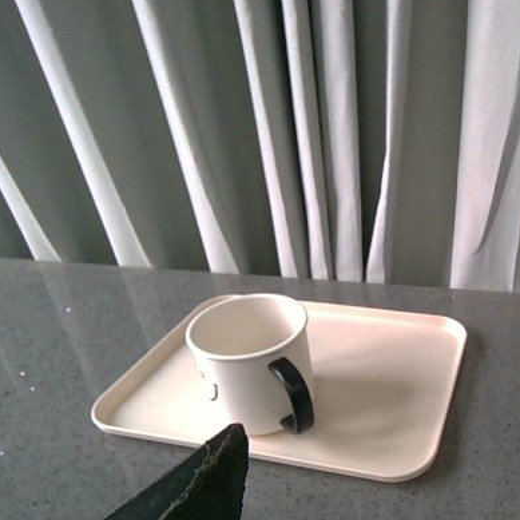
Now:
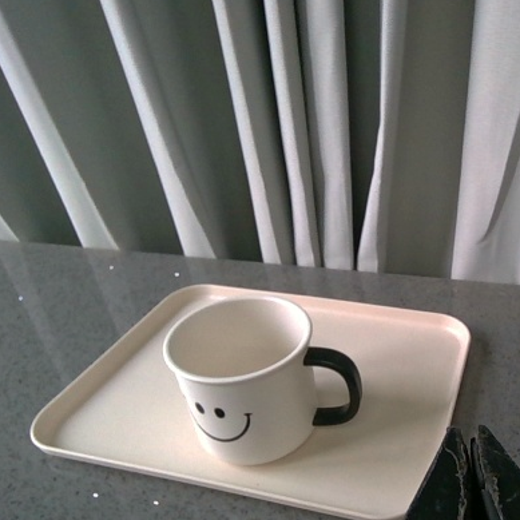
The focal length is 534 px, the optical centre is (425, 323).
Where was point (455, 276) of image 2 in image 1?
[453, 285]
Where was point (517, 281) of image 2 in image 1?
[508, 289]
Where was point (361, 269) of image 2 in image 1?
[369, 281]
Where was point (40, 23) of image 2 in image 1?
[96, 73]
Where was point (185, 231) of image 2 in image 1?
[212, 250]
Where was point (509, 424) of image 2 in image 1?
[501, 405]
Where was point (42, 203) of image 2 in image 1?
[83, 228]
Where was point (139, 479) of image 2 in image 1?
[185, 452]
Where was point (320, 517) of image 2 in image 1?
[340, 479]
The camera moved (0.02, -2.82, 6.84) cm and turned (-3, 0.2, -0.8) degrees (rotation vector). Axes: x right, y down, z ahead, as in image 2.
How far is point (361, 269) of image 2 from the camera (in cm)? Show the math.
In image 1: (369, 281)
Lens distortion: small
Without the rotation = (369, 281) rotated by (3, -0.2, 0.8) degrees = (368, 252)
Shift in y = 252 - 269 = -17 px
Pixels from centre = 252 - 323 = -71 px
Depth = (focal length * move down - pixels from centre * move ahead) / shift = (534 * (-2.82) - (-71) * 6.84) / (-17) = (-1505.88 - (-485.64)) / (-17) = -1020.24 / (-17) = 60.0 cm
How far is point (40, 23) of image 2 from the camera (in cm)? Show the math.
In image 1: (96, 73)
Lens distortion: too large to triangulate
Depth by eye: about 50.1 cm
